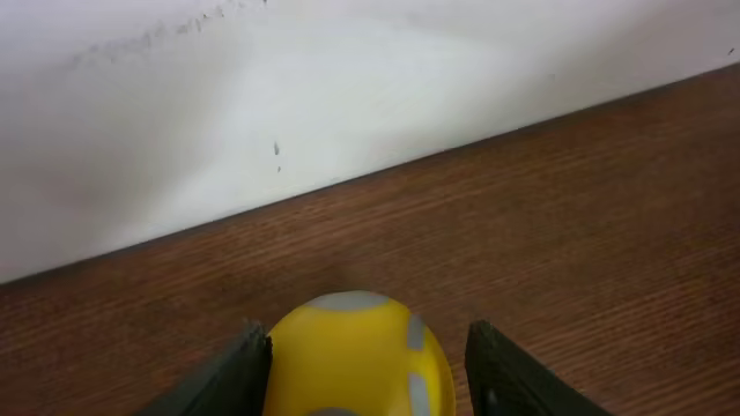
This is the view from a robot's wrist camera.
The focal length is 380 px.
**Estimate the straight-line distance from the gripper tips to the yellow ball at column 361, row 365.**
Roughly 0.8 inches

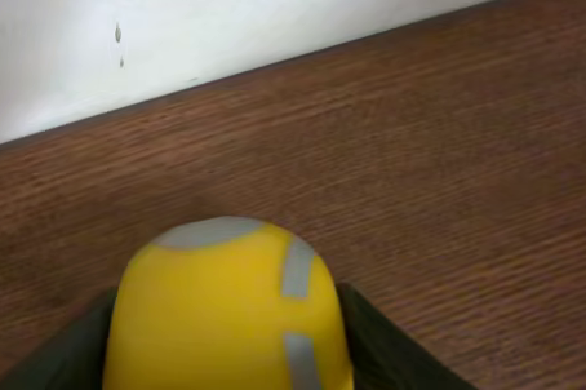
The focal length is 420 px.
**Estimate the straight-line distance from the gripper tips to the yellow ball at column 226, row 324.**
Roughly 0.9 inches

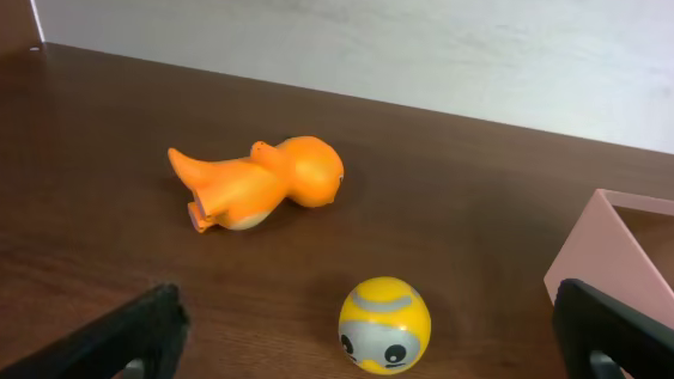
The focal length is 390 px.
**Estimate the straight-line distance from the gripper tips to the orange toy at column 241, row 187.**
Roughly 9.3 inches

